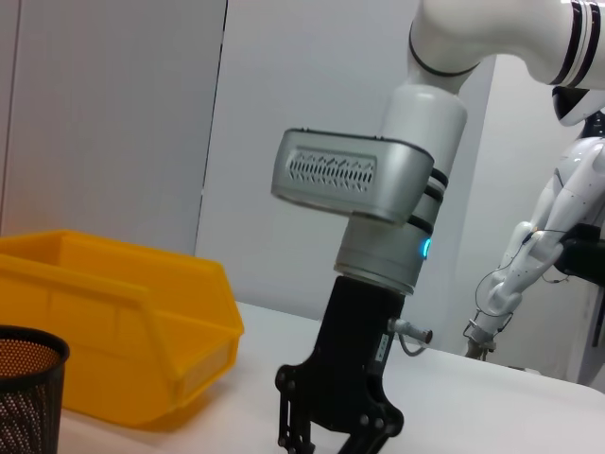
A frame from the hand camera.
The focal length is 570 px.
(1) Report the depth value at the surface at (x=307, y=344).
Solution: Roughly 73.0 cm.
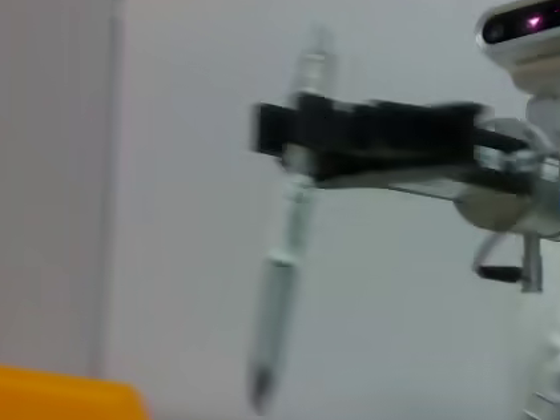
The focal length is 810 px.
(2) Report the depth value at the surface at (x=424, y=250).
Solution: Roughly 73.5 cm.
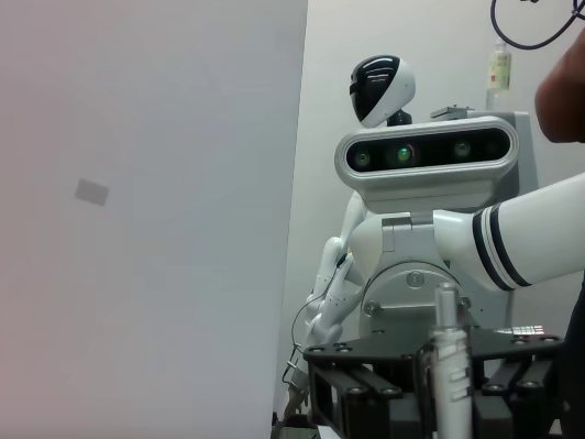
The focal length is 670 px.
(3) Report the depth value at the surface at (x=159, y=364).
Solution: Roughly 69.2 cm.
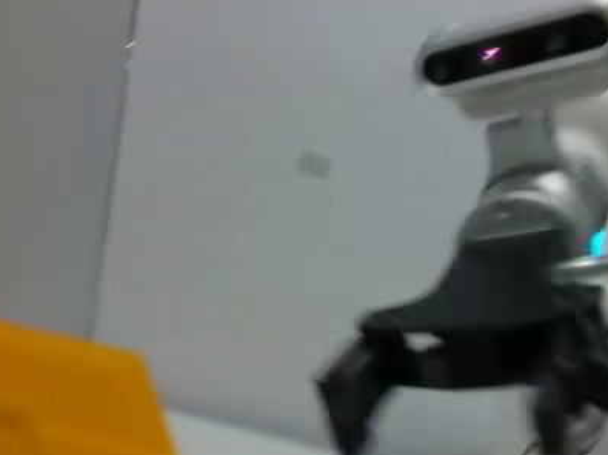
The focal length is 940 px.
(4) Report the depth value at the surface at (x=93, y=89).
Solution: Roughly 85.7 cm.
